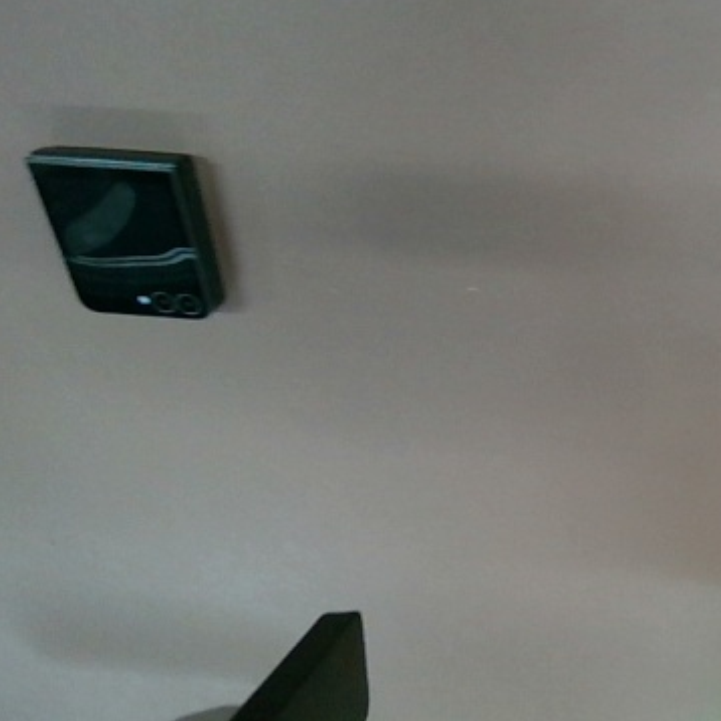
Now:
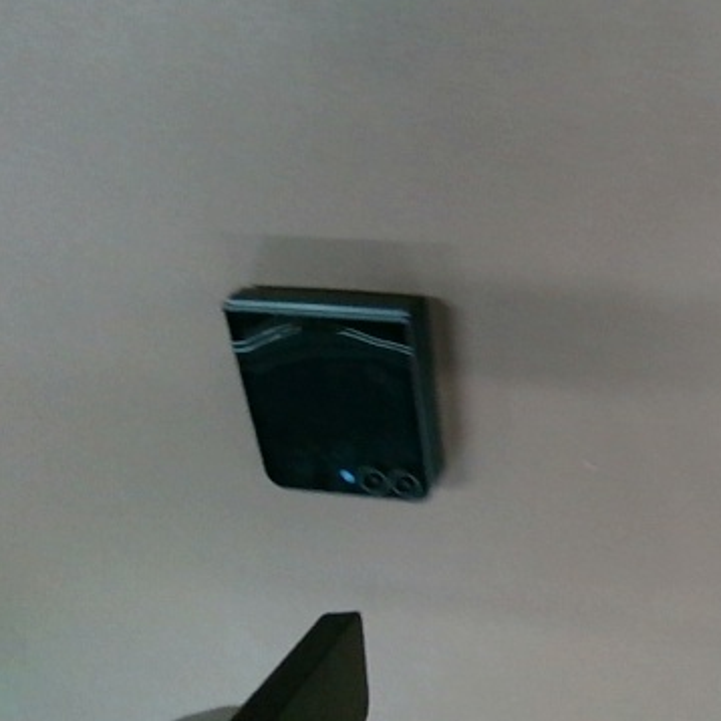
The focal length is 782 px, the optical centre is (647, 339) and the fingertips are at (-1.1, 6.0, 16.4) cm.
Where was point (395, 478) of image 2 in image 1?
[180, 300]
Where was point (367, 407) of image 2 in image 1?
[151, 242]
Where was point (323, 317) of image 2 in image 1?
[108, 168]
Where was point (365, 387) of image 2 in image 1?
[149, 226]
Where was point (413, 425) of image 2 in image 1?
[188, 257]
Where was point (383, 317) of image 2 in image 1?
[154, 168]
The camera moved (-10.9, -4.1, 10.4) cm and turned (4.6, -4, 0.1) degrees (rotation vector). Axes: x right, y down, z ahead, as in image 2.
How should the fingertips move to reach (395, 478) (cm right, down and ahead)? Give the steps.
Match in image 1: (180, 300)
Lens distortion: small
Corrected for the turn = (180, 300) rotated by (-4.6, 4, -0.1) degrees = (252, 364)
Disparity in x = 252 - 395 = -143 px
Pixels from centre = 252 - 647 = -395 px
Depth = (focal length * move right - pixels from centre * move ahead) / disparity = (782 * (-10.9) - (-395) * 10.4) / (-143) = (-8523.8 - (-4108)) / (-143) = -4415.8 / (-143) = 30.9 cm
Right of the camera = (x - centre x) * depth / focal length = (395 - 647) * 30.9 / 782 = -10.0 cm
Down from the camera = (y - centre y) * depth / focal length = (478 - 339) * 30.9 / 782 = 5.5 cm
From the fingertips = (right, down, depth) - fingertips = (-10.0, 5.5, 30.9) - (-1.1, 6.0, 16.4) = (-8.9, -0.5, 14.5) cm
Would the fingertips close on that exact spot? no
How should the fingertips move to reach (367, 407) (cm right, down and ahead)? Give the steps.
Match in image 1: (151, 242)
Lens distortion: small
Corrected for the turn = (151, 242) rotated by (-4.6, 4, -0.1) degrees = (227, 309)
Disparity in x = 227 - 367 = -140 px
Pixels from centre = 227 - 647 = -420 px
Depth = (focal length * move right - pixels from centre * move ahead) / disparity = (782 * (-10.9) - (-420) * 10.4) / (-140) = (-8523.8 - (-4368)) / (-140) = -4155.8 / (-140) = 29.7 cm
Right of the camera = (x - centre x) * depth / focal length = (367 - 647) * 29.7 / 782 = -10.6 cm
Down from the camera = (y - centre y) * depth / focal length = (407 - 339) * 29.7 / 782 = 2.6 cm
From the fingertips = (right, down, depth) - fingertips = (-10.6, 2.6, 29.7) - (-1.1, 6.0, 16.4) = (-9.5, -3.4, 13.3) cm
Would the fingertips close on that exact spot? no
